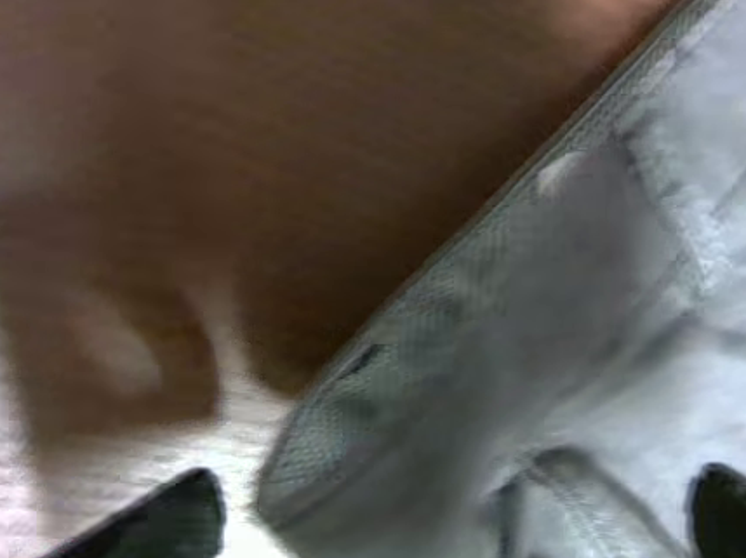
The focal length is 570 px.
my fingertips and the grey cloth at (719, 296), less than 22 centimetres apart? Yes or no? Yes.
